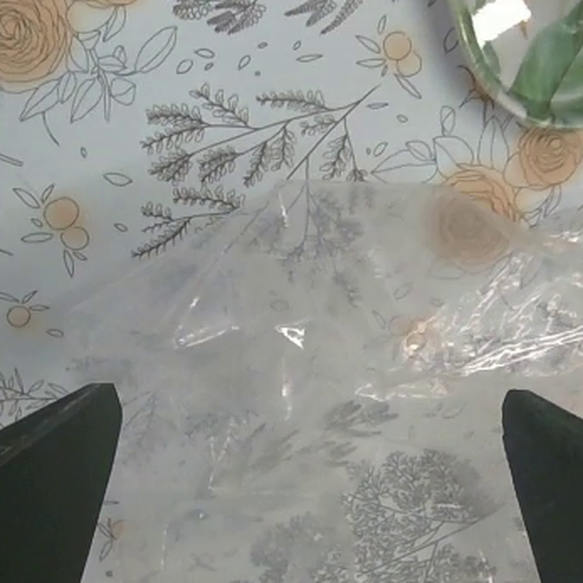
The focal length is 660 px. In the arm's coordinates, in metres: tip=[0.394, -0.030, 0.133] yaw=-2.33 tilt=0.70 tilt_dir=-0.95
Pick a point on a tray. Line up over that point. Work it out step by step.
Tray: at (580, 34)
Spot straight below the gripper: (267, 313)
Gap right in the image ≈ 0.120 m
Gap up in the image ≈ 0.107 m
Image right, in the arm's axes = (cos(yaw), sin(yaw)) = (cos(-2.33), sin(-2.33)) = (-0.688, -0.725)
Image up, in the arm's axes = (-sin(yaw), cos(yaw)) = (0.725, -0.688)
Move = gap right · image right + gap up · image up = 0.120 · (-0.688, -0.725) + 0.107 · (0.725, -0.688) = (-0.005, -0.161) m
Target = tip + move = (0.394, -0.030) + (-0.005, -0.161) = (0.389, -0.191) m
Distance to move = √((-0.005)² + (-0.161)²) = 0.161 m
Lined up to begin with (within 0.02 m)? 0.161 ≥ 0.02, so no
